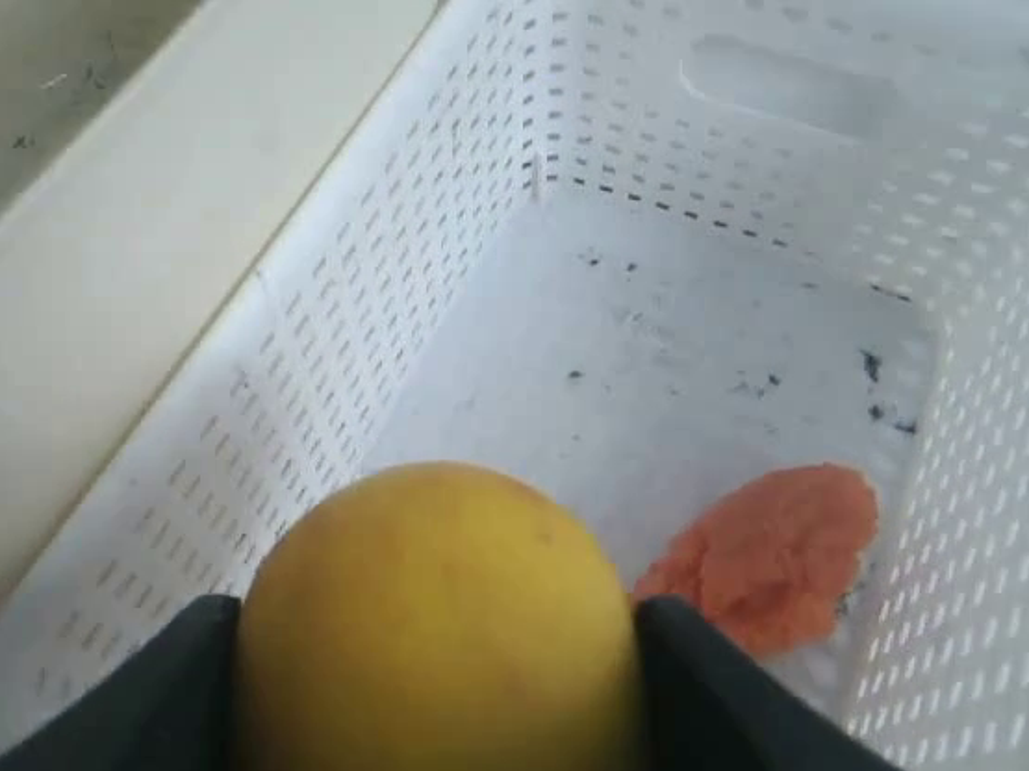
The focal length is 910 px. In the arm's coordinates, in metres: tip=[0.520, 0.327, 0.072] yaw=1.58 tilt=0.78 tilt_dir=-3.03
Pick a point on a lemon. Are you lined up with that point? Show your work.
Lemon: at (438, 614)
Spot straight below the gripper: (429, 650)
Offset right in the image ≈ 0.004 m
Offset up in the image ≈ -0.001 m
Image right, in the arm's axes = (cos(yaw), sin(yaw)) = (cos(1.58), sin(1.58)) = (-0.009, 1.000)
Image up, in the arm's axes = (-sin(yaw), cos(yaw)) = (-1.000, -0.009)
Move = offset right × image right + offset up × image up = 0.004 × (-0.009, 1.000) + (-0.001) × (-1.000, -0.009) = (0.001, 0.004) m
Goal = tip + move = (0.520, 0.327) + (0.001, 0.004) = (0.521, 0.331) m
Length of the move = √(0.001² + 0.004²) = 0.004 m
Lined up (within 0.02 m)? 0.004 < 0.02, so yes
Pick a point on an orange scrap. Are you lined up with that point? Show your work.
Orange scrap: at (762, 558)
Spot straight below the gripper: (429, 650)
Offset right in the image ≈ 0.064 m
Offset up in the image ≈ 0.030 m
Image right, in the arm's axes = (cos(yaw), sin(yaw)) = (cos(1.58), sin(1.58)) = (-0.009, 1.000)
Image up, in the arm's axes = (-sin(yaw), cos(yaw)) = (-1.000, -0.009)
Move = offset right × image right + offset up × image up = 0.064 × (-0.009, 1.000) + 0.030 × (-1.000, -0.009) = (-0.031, 0.064) m
Goal = tip + move = (0.520, 0.327) + (-0.031, 0.064) = (0.489, 0.391) m
Length of the move = √((-0.031)² + 0.064²) = 0.071 m
Lined up (within 0.02 m)? 0.071 ≥ 0.02, so no
